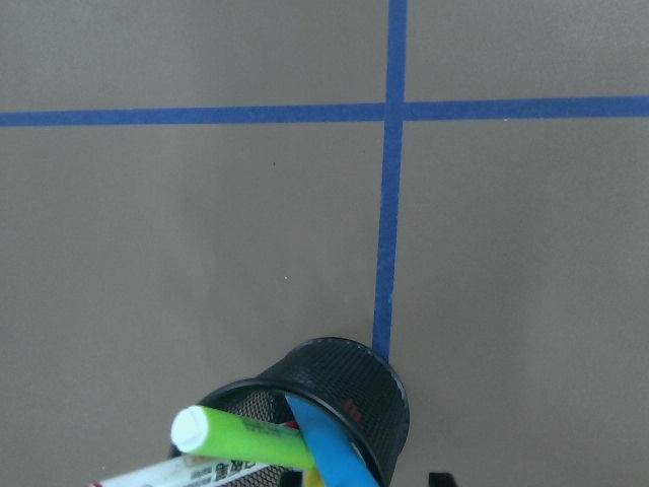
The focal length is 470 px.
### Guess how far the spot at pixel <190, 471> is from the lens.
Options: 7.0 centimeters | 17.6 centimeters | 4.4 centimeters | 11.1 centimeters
17.6 centimeters

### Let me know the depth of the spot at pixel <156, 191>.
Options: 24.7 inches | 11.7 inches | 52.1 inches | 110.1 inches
11.7 inches

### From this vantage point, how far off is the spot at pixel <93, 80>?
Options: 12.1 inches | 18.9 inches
12.1 inches

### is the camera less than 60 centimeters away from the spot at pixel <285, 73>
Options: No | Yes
Yes

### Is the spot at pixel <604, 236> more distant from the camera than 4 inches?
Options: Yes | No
Yes

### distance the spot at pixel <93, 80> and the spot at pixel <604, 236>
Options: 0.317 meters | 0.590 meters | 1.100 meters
0.317 meters

